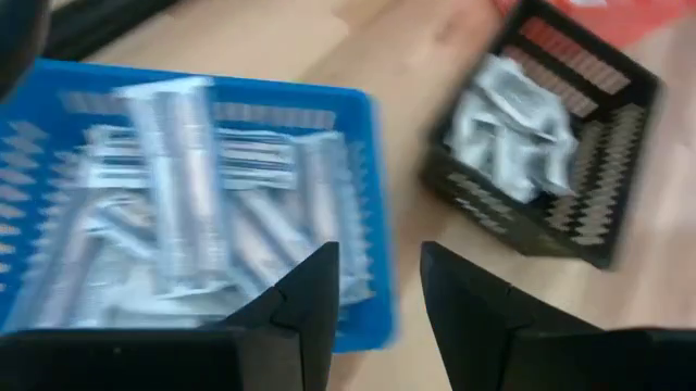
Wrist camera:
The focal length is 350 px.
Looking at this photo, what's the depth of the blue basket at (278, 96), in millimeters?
Depth: 154 mm.
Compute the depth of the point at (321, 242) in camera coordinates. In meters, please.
Looks like 0.165 m.
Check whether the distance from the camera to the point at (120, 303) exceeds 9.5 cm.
Yes.
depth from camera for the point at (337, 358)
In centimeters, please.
Close to 17.9 cm.
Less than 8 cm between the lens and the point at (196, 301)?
No.
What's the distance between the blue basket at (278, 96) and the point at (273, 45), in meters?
Best guess: 0.107 m.
